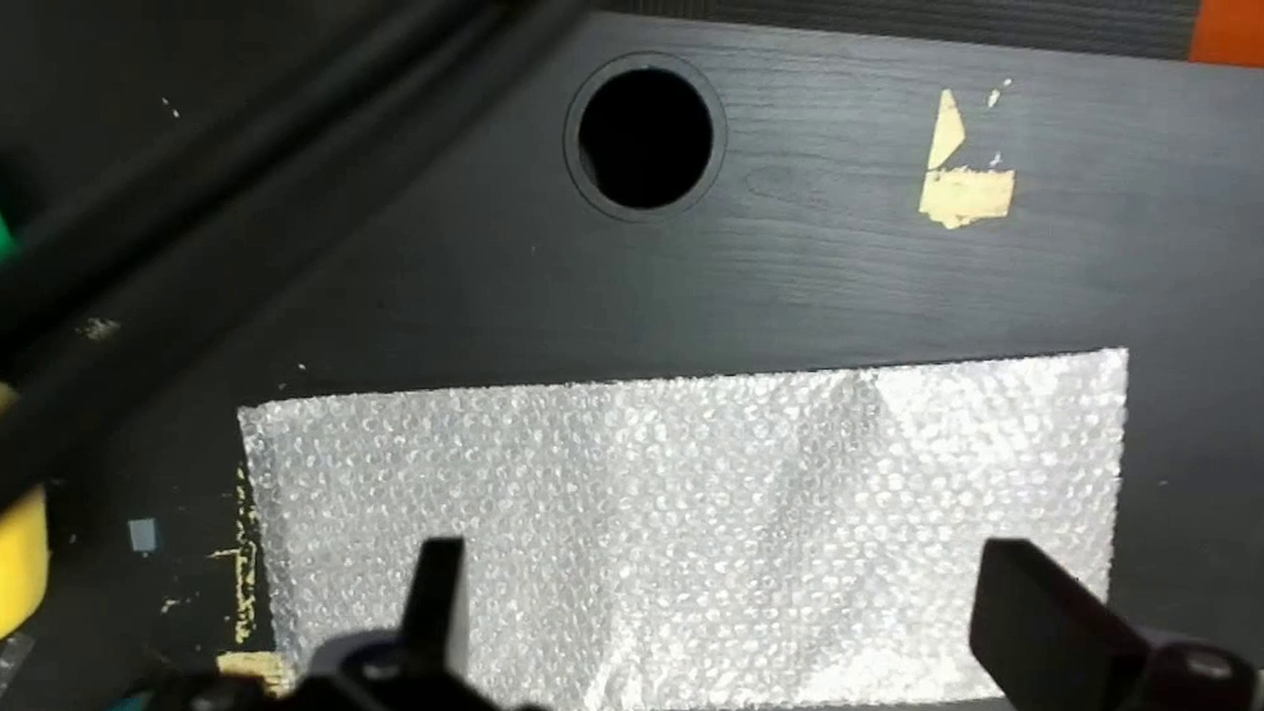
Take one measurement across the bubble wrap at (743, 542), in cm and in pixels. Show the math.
Actual size ≈ 51.9 cm
Edge pixels: (268, 571), (1114, 520)
Size in the image = sqrt((1114 - 268)^2 + (571 - 520)^2) = 848 px
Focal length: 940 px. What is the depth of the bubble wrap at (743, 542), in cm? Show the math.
Distance = focal length * actual size / size in the image = 940 * 51.9 / 848 = 57.5 cm
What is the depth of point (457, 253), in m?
0.533
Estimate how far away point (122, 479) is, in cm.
56.6
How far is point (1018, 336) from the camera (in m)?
0.547
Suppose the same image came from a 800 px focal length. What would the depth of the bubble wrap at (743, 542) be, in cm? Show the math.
Distance = focal length * actual size / size in the image = 800 * 51.9 / 848 = 49.0 cm
